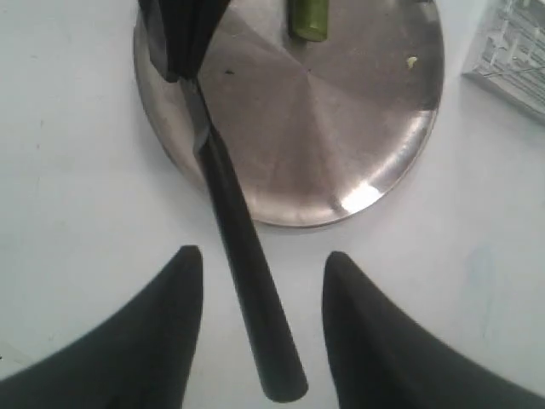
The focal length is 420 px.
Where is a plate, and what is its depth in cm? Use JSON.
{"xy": [323, 111], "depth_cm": 33.6}
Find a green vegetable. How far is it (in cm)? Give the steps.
Pixel: (307, 18)
Edge pixels: (287, 21), (327, 21)
Apparent span = 327 − 287 = 40 px
Actual span ≈ 3.1 cm
Distance from the camera = focal length × actual span / apparent span = 420 × 3.1 / 40 = 32.5 cm
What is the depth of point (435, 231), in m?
0.410
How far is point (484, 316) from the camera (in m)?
0.438
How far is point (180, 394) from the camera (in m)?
0.085
